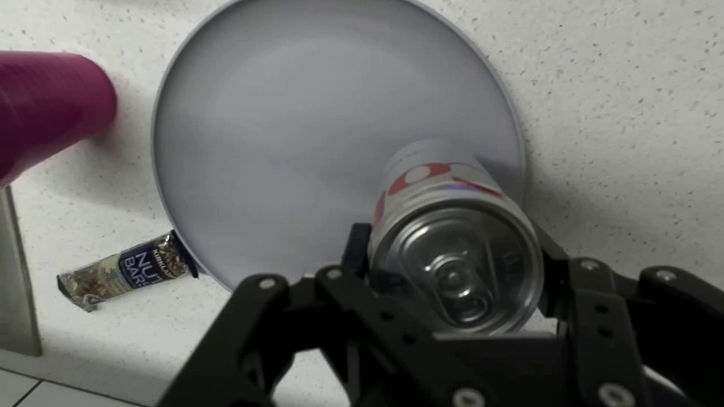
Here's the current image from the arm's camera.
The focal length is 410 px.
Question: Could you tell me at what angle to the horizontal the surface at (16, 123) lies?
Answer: About 78 degrees

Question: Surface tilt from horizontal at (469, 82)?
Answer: About 15 degrees

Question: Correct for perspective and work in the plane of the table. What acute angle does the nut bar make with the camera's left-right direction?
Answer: About 24 degrees

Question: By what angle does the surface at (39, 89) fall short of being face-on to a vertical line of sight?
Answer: About 83 degrees

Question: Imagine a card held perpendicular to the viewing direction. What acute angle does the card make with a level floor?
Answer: About 27 degrees

